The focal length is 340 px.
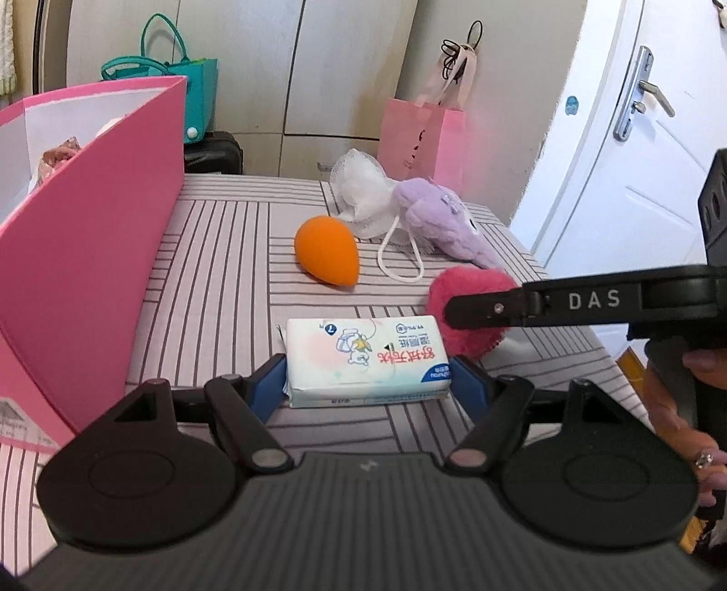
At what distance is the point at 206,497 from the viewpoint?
1.73 inches

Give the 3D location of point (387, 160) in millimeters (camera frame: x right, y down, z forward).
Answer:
(55, -328, 885)

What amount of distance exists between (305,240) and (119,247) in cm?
11.8

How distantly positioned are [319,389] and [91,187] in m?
0.13

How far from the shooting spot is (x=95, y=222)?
0.337ft

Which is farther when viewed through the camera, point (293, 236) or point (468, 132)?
point (468, 132)

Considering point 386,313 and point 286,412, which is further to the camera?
point 386,313

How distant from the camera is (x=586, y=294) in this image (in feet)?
0.35

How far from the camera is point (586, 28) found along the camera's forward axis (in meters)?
0.36

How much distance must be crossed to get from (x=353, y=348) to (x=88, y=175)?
0.452 feet

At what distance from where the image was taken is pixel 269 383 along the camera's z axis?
126mm

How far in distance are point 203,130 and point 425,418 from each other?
82.8cm

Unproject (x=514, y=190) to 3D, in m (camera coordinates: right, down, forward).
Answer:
(0.274, -0.169, 0.580)

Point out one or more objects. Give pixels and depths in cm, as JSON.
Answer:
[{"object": "striped cover", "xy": [218, 282], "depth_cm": 20.8}, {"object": "tall pink box", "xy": [91, 218], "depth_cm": 9.9}, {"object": "white tissue pack", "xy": [364, 359], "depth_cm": 15.2}, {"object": "white door", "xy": [636, 136], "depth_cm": 50.1}]

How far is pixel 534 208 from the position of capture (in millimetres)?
582

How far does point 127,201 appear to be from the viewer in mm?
141

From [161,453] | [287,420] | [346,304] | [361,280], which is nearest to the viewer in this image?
[161,453]

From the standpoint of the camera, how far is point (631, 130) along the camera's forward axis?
1.610 feet
